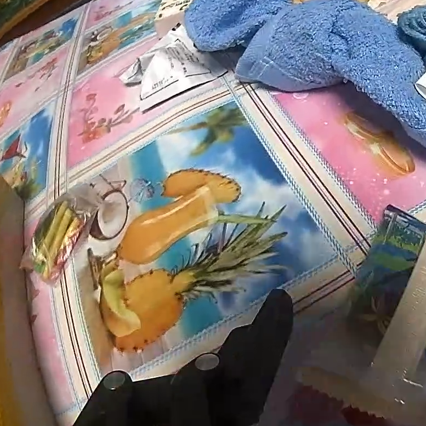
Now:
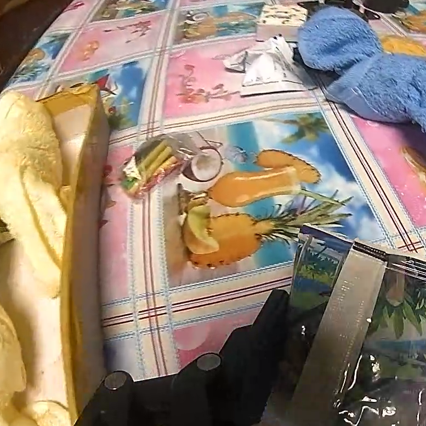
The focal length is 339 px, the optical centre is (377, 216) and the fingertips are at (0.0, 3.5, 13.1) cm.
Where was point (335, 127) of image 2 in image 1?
[254, 115]
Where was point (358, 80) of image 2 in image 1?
[265, 48]
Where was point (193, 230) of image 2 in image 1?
[110, 306]
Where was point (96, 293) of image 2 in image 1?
[45, 401]
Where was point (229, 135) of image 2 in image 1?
[132, 167]
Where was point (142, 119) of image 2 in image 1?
[49, 177]
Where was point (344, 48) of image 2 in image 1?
[244, 14]
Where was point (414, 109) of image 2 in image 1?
[341, 64]
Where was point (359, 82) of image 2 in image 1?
[268, 50]
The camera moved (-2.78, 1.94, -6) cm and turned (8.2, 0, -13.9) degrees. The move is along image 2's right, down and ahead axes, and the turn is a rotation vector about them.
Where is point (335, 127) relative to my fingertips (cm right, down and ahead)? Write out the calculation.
Same point in image 1: (254, 115)
Lens distortion: too large to triangulate
Depth by eye ~ 25.3 cm
Right of the camera ~ -3.2 cm
Down from the camera ~ -6.9 cm
Offset = (right, down, depth) - fingertips = (-3.2, -6.9, 25.3) - (0.0, 3.5, 13.1) = (-3.2, -10.4, 12.2) cm
If I closed now, would that point be between the fingertips? no
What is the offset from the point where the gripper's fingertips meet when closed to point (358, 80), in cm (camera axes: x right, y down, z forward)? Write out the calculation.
Same point in image 1: (265, 48)
Lens distortion: too large to triangulate
Depth by eye ~ 24.5 cm
Right of the camera ~ -1.4 cm
Down from the camera ~ -10.4 cm
Offset = (right, down, depth) - fingertips = (-1.4, -10.4, 24.5) - (0.0, 3.5, 13.1) = (-1.4, -13.9, 11.4) cm
If I closed now, would that point be between the fingertips? no
